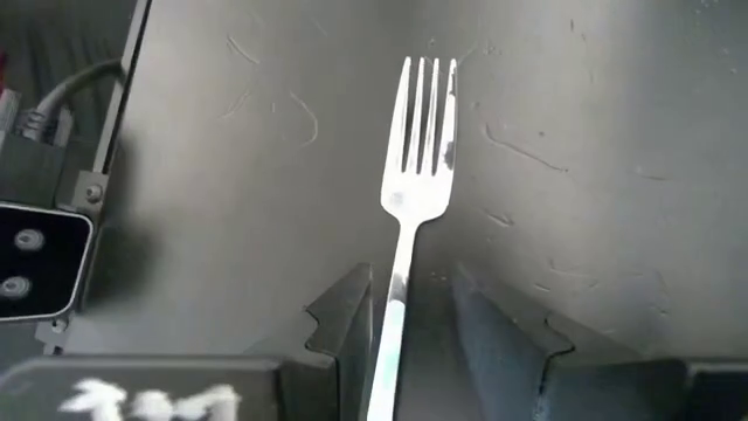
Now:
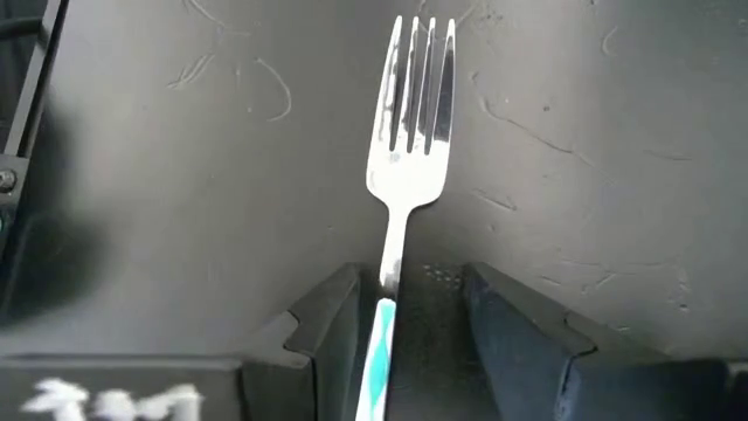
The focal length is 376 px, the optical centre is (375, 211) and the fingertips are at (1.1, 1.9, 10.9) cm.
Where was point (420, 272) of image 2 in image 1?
[426, 278]
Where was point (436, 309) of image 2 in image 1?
[440, 310]
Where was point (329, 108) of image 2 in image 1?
[350, 135]
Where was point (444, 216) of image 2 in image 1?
[449, 229]
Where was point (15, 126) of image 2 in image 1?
[101, 148]
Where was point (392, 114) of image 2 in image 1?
[403, 140]
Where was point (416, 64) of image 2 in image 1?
[423, 98]
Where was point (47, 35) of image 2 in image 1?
[125, 74]
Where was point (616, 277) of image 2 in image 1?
[602, 285]
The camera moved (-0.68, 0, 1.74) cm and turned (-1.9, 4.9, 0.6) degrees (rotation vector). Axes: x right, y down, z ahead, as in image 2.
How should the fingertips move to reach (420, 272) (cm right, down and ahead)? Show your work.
Match in image 1: (426, 278)
Lens distortion: small
Without the rotation = (426, 278) rotated by (1.9, -4.9, -0.6) degrees = (394, 264)
Parallax in x = 394 − 420 = -26 px
Pixels from centre = 394 − 375 = 19 px
Depth = (focal length × move right − pixels from centre × move ahead) / parallax = (376 × (-0.68) − 19 × 1.74) / (-26) = (-255.68 − 33.06) / (-26) = -288.74 / (-26) = 11.1 cm
Right of the camera = (x − centre x) × depth / focal length = (420 − 375) × 11.1 / 376 = 1.3 cm
Down from the camera = (y − centre y) × depth / focal length = (272 − 211) × 11.1 / 376 = 1.8 cm
From the fingertips = (right, down, depth) − fingertips = (1.3, 1.8, 11.1) − (1.1, 1.9, 10.9) = (0.2, -0.1, 0.2) cm
Between the fingers? yes
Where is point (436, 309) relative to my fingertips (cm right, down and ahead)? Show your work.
Match in image 1: (440, 310)
Lens distortion: small
Without the rotation = (440, 310) rotated by (1.9, -4.9, -0.6) degrees = (408, 295)
Parallax in x = 408 − 436 = -28 px
Pixels from centre = 408 − 375 = 33 px
Depth = (focal length × move right − pixels from centre × move ahead) / parallax = (376 × (-0.68) − 33 × 1.74) / (-28) = (-255.68 − 57.42) / (-28) = -313.1 / (-28) = 11.2 cm
Right of the camera = (x − centre x) × depth / focal length = (436 − 375) × 11.2 / 376 = 1.8 cm
Down from the camera = (y − centre y) × depth / focal length = (309 − 211) × 11.2 / 376 = 2.9 cm
From the fingertips = (right, down, depth) − fingertips = (1.8, 2.9, 11.2) − (1.1, 1.9, 10.9) = (0.7, 1.0, 0.3) cm
Between the fingers? maybe
